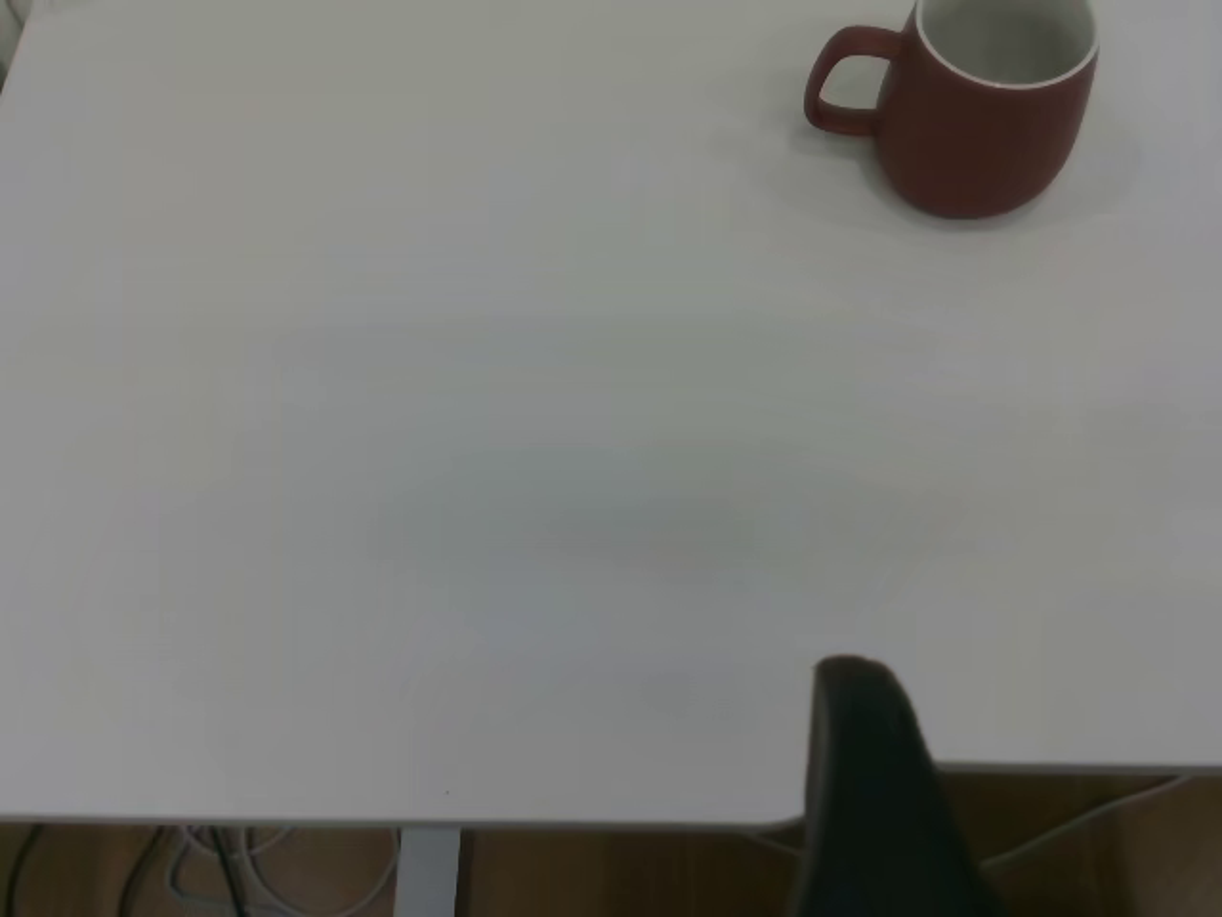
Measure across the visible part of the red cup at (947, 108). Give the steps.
Real span ~ 12.9 cm
Endpoints: (806, 108), (1085, 108)
Span in the image = 1085 - 806 = 279 px
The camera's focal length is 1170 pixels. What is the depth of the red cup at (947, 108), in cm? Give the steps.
Distance from the camera = focal length * real span / span in the image = 1170 * 12.9 / 279 = 54.1 cm
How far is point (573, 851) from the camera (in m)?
1.34
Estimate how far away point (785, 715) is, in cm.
46.6
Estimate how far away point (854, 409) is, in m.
0.52
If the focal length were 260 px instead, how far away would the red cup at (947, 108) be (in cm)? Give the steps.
Distance from the camera = focal length * real span / span in the image = 260 * 12.9 / 279 = 12.0 cm
